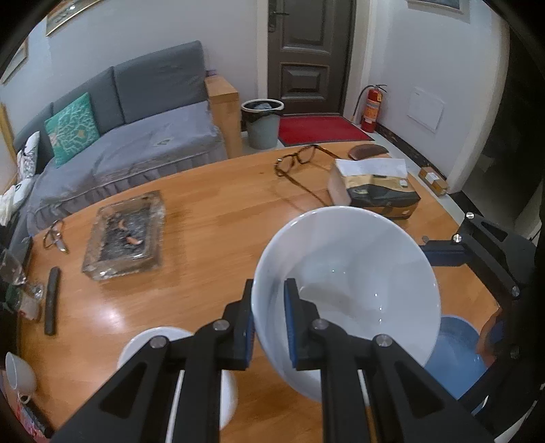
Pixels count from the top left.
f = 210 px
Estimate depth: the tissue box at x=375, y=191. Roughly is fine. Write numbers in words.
Twelve inches.

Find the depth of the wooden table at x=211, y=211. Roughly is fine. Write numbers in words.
Fourteen inches.

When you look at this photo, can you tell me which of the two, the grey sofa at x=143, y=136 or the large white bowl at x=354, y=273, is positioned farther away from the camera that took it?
The grey sofa.

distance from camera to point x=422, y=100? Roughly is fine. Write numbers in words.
Forty-two inches.

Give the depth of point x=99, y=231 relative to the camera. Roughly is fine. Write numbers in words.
Twelve inches.

